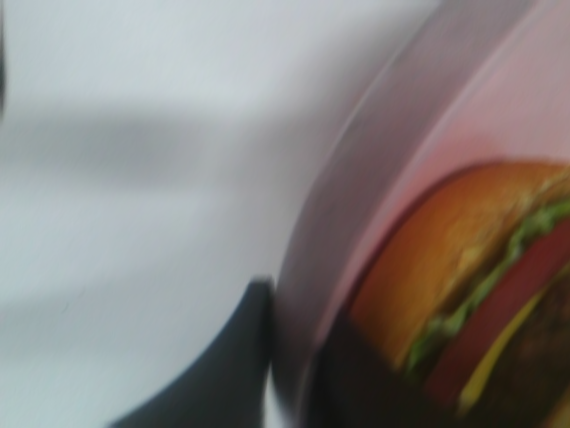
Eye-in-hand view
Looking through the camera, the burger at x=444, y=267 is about 98 millimetres away.
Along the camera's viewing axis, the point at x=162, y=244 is 169 millimetres out.
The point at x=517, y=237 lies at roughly 99 millimetres from the camera.
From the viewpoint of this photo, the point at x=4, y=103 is 136 millimetres away.
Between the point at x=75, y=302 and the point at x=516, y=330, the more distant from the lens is the point at x=75, y=302.
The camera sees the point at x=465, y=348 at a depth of 93 millimetres.
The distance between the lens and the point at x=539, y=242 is 97 millimetres.
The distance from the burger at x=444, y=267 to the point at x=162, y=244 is 108 millimetres.
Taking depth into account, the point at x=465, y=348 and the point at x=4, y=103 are 142 millimetres apart.
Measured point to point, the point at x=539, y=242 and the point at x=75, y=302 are 153 millimetres apart.
